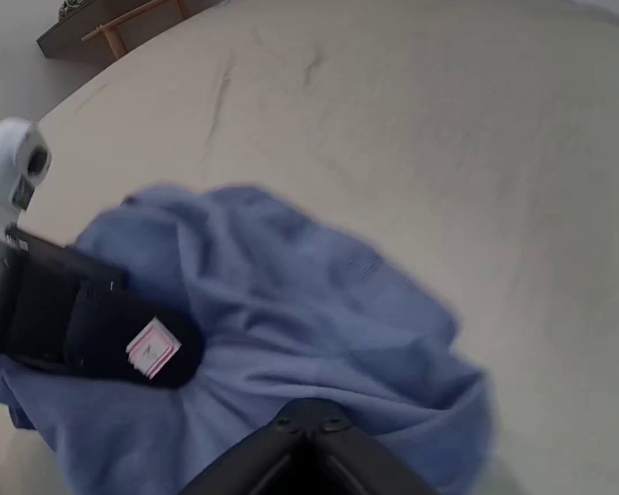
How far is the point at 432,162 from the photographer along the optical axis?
0.22 m

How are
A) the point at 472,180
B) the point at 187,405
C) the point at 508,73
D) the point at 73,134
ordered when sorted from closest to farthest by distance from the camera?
the point at 187,405 < the point at 472,180 < the point at 508,73 < the point at 73,134

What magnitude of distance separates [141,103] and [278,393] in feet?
1.55

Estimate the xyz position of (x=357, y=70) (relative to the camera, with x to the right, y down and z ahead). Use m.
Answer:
(0.054, -0.203, 0.336)

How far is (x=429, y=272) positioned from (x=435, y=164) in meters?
0.09

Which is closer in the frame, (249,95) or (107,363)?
(107,363)

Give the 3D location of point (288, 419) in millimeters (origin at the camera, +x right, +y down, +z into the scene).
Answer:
(-6, 50, 87)

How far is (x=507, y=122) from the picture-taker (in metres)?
0.24

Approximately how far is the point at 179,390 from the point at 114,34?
4.137 ft

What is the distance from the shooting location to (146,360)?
135 millimetres

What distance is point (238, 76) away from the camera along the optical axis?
39.0cm

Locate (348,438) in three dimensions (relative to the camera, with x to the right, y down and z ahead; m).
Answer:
(0.010, 0.050, 0.075)

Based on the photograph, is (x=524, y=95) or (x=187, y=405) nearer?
(x=187, y=405)

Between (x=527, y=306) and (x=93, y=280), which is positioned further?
(x=527, y=306)

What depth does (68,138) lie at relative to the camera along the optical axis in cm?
43.3

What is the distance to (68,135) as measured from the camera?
443 millimetres

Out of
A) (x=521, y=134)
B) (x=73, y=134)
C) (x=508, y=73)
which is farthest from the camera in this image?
(x=73, y=134)

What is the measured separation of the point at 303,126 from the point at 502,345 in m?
0.23

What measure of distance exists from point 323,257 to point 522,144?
0.20 metres

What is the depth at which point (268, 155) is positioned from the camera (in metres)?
0.26

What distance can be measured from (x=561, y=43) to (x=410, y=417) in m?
0.60

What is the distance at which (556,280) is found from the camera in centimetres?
15.3

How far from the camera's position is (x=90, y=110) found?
0.49 meters
